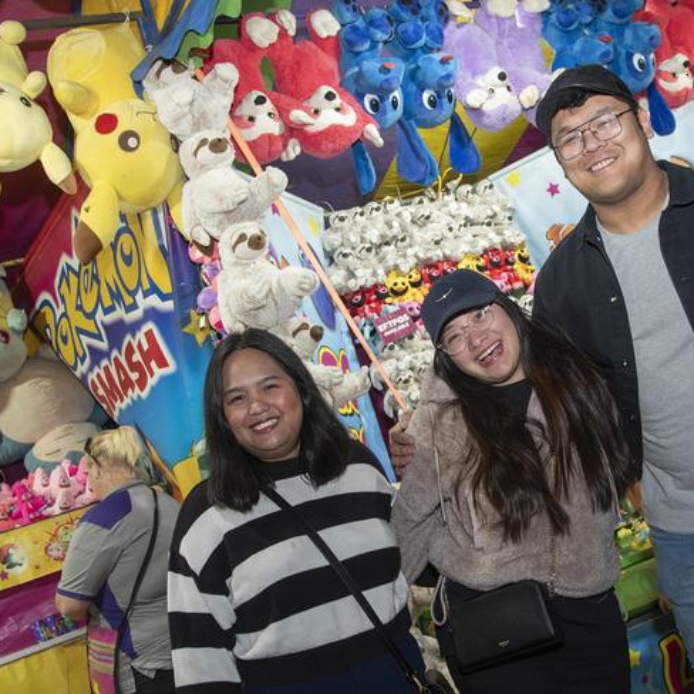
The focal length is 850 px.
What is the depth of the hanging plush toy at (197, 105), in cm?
252.9
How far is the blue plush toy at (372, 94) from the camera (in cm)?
300.4
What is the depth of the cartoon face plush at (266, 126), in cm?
271.9
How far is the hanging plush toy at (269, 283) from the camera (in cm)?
242.6
